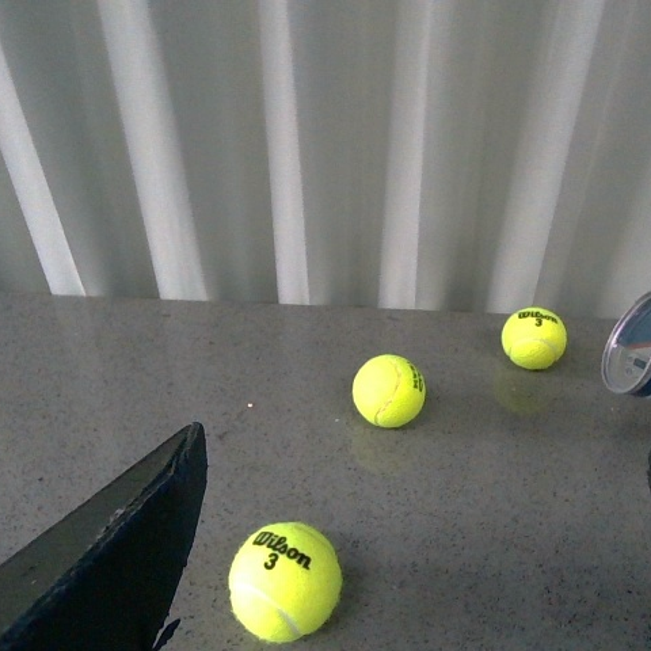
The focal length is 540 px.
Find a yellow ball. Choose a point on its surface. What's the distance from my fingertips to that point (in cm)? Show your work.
Where the fingertips would meet: at (421, 447), depth: about 10.2 cm
Yellow ball: at (285, 570), depth: about 31.2 cm
Forward = object depth - fingertip depth = 31.2 - 10.2 = 21.0 cm
Right of the fingertips: about -6.0 cm
Down from the fingertips: about 11.6 cm
Total distance = sqrt(forward^2 + right^2 + down^2) = sqrt(21.0^2 + (-6.0)^2 + 11.6^2) = 24.7 cm
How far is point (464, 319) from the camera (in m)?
0.70
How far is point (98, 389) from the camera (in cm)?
53.8
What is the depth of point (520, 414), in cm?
54.1
